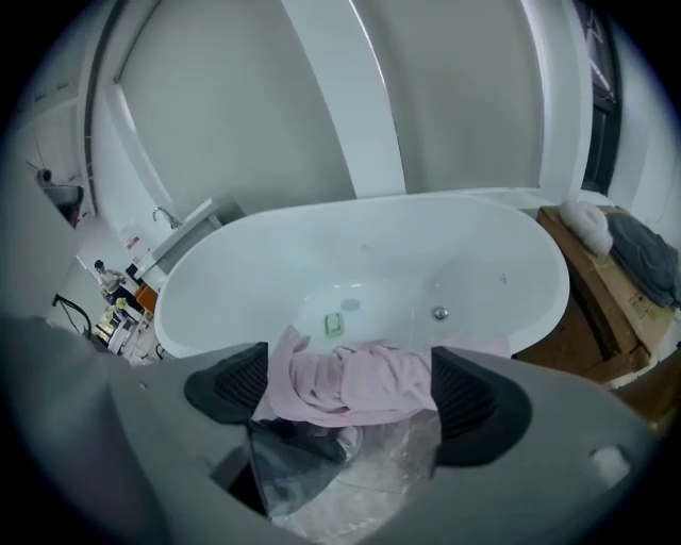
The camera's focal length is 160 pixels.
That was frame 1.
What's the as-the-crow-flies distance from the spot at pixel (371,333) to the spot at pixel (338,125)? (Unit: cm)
Estimated: 86.5 centimeters.
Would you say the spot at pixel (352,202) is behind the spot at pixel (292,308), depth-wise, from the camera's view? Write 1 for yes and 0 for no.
0
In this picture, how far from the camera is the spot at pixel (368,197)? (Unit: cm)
The camera is 66.6 centimeters from the spot at pixel (368,197).
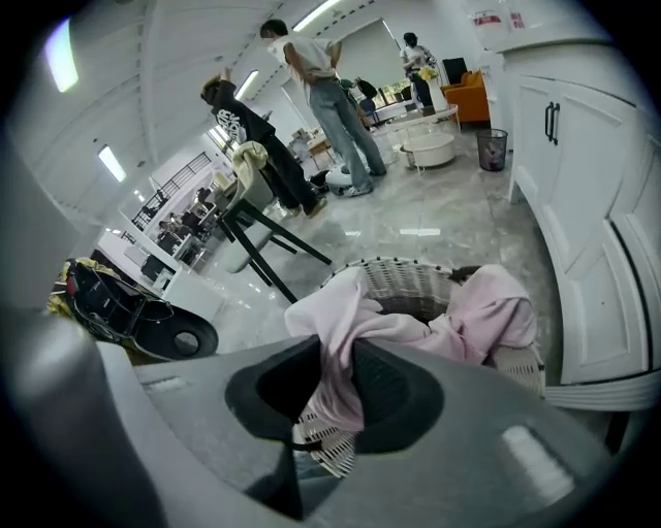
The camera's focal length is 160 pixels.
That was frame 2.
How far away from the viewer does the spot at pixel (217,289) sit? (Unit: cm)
Looks like 176.1 centimeters.
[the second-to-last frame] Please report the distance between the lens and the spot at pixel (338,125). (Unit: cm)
Its depth is about 47.5 centimeters.
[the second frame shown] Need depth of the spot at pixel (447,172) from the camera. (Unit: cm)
The spot at pixel (447,172) sits about 97.2 centimeters away.
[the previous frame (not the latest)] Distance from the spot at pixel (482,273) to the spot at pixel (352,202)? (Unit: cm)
About 59.5 centimeters.
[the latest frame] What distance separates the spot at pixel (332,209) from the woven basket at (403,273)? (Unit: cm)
Close to 129.5 centimeters.
